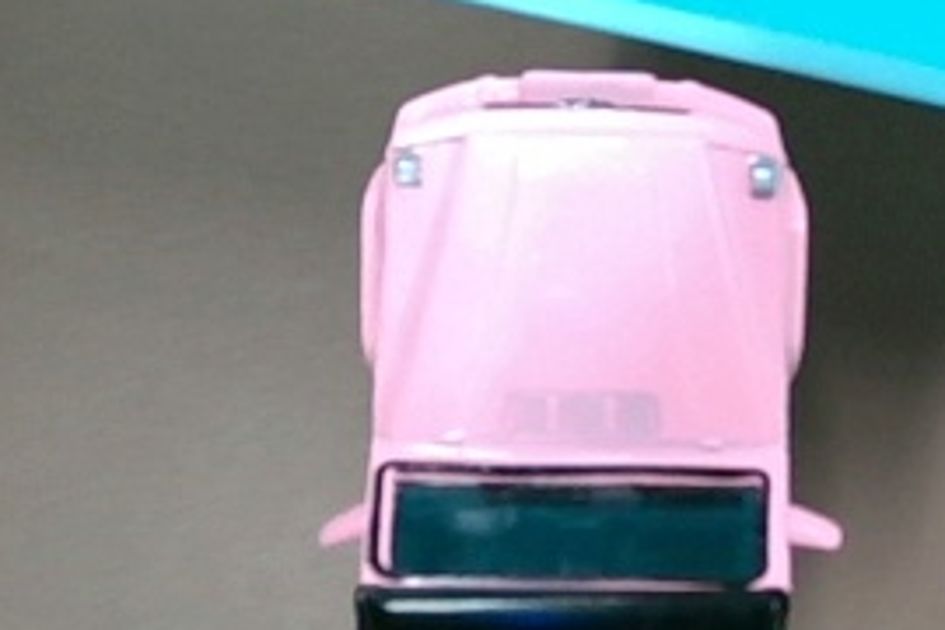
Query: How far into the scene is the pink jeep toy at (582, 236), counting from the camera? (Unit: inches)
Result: Estimated at 6.0 in.
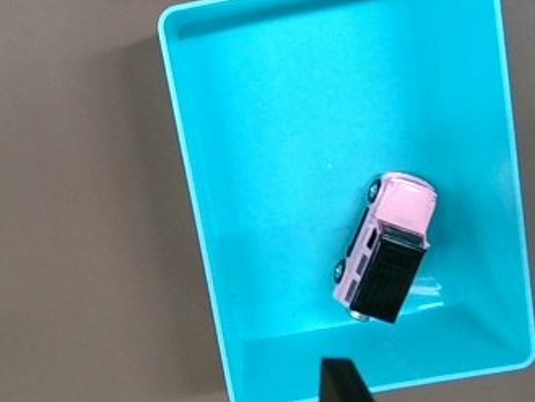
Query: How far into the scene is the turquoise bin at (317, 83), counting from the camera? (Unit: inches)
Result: Estimated at 21.5 in.
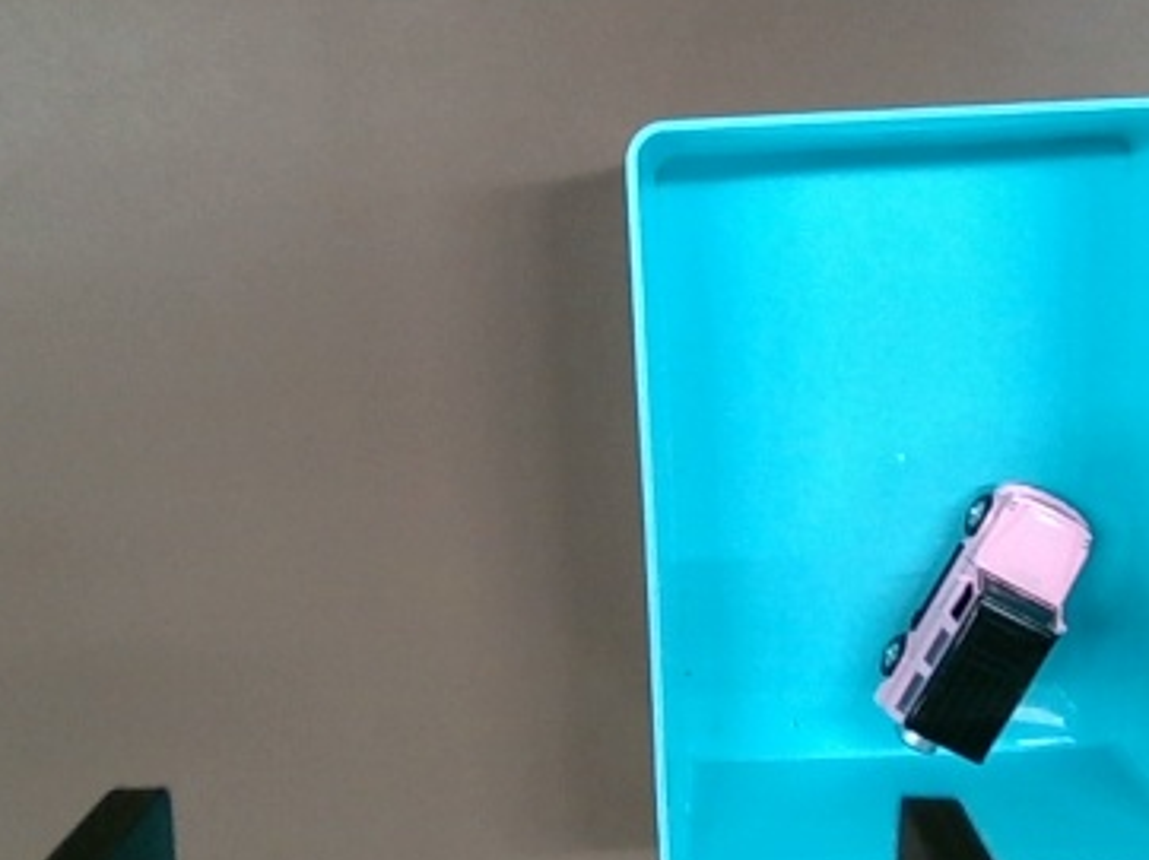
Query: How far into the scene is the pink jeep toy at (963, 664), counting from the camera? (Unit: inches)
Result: Estimated at 21.0 in.
